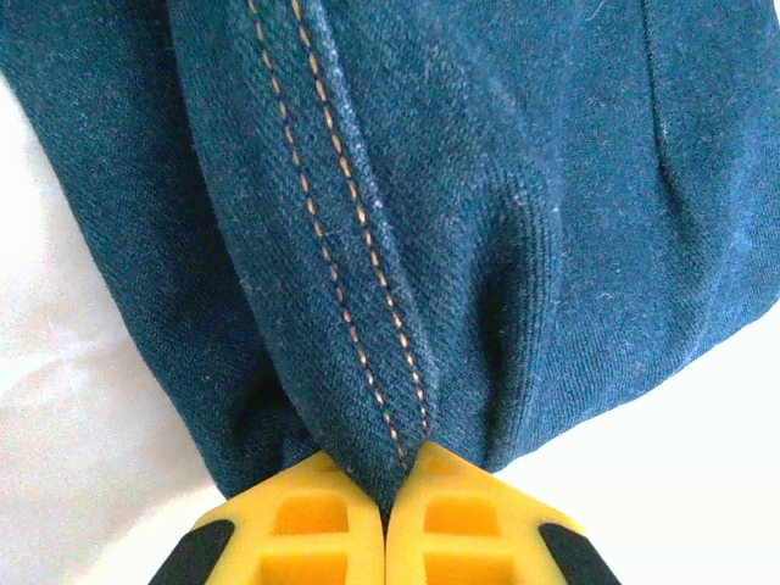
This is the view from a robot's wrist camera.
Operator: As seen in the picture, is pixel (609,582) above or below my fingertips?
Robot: below
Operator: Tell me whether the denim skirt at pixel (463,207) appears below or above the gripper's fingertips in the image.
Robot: above
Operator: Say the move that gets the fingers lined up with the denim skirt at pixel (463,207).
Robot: 0.5 in to the right; 2.0 in up
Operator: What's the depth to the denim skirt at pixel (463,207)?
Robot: 3.1 in
